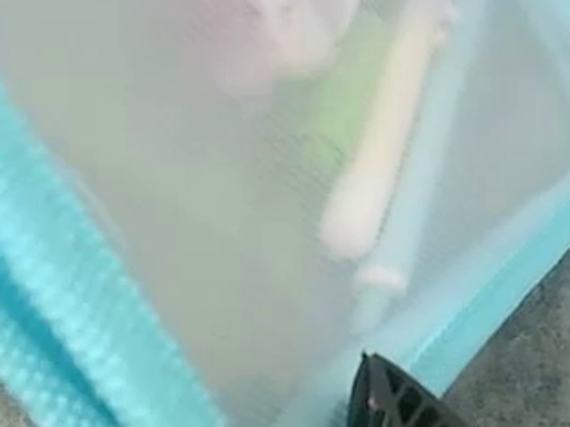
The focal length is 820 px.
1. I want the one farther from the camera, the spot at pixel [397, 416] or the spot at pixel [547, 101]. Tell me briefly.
The more distant is the spot at pixel [547, 101].
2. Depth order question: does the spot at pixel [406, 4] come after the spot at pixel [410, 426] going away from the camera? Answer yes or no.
yes
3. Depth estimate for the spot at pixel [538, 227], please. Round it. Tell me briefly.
That's 21 cm.
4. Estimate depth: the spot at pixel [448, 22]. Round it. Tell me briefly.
Close to 21 cm.
